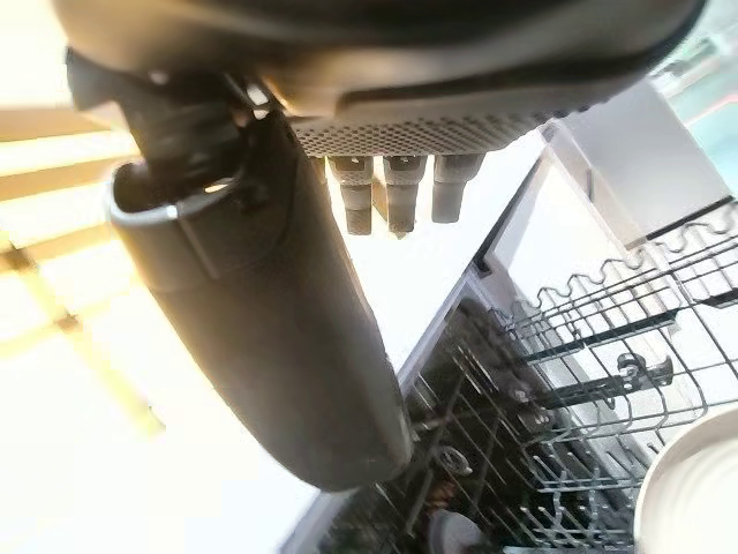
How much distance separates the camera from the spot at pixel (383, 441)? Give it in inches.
3.2 inches

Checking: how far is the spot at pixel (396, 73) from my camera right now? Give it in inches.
2.1 inches

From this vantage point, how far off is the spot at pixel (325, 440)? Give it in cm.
7.5 centimetres

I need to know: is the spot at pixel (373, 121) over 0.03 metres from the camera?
yes

